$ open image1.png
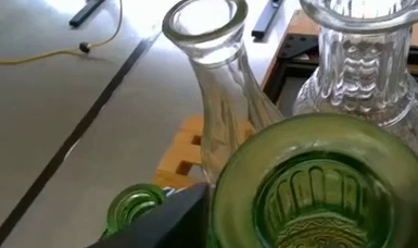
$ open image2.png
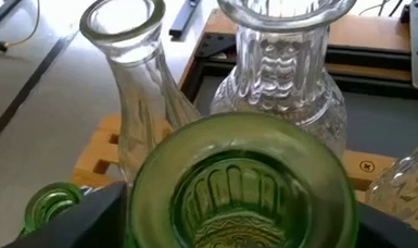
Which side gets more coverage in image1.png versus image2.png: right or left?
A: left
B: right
A
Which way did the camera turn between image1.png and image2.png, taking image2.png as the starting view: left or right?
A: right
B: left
B
